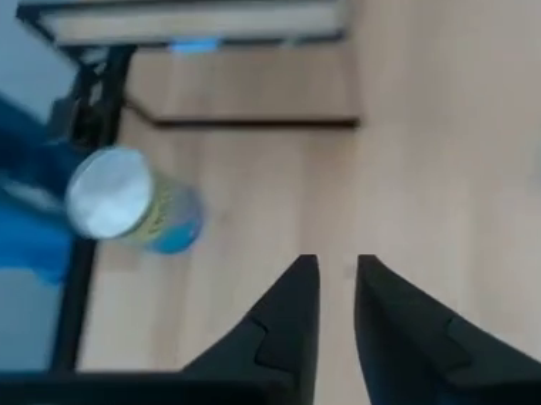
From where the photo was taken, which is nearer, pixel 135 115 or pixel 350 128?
pixel 350 128

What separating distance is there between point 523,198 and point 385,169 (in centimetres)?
11.3

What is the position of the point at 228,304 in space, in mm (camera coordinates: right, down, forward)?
(-35, 88, 402)

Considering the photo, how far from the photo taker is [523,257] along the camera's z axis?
348 mm

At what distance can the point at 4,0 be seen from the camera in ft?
5.498

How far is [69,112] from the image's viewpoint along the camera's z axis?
42.2 cm

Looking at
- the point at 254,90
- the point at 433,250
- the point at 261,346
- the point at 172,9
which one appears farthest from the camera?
the point at 254,90

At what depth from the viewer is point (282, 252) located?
0.400m

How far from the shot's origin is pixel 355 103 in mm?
415

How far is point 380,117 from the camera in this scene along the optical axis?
0.406 metres

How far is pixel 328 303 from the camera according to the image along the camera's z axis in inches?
14.95

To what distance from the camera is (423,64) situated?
40.7 centimetres

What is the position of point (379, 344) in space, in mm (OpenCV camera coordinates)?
(21, 27, 86)

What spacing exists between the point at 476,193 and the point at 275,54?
0.228 m

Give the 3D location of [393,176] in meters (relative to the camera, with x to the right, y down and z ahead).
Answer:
(0.106, -0.022, 0.390)

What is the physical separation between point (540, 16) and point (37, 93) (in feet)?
4.998

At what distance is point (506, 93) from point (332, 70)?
0.154m

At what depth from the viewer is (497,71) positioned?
0.388 meters

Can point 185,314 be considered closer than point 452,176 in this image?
No

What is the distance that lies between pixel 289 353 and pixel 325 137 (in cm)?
36.5

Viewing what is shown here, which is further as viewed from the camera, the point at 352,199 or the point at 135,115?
the point at 135,115

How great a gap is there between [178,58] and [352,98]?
0.186m

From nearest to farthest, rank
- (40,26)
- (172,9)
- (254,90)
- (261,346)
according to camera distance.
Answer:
(261,346) < (172,9) < (40,26) < (254,90)
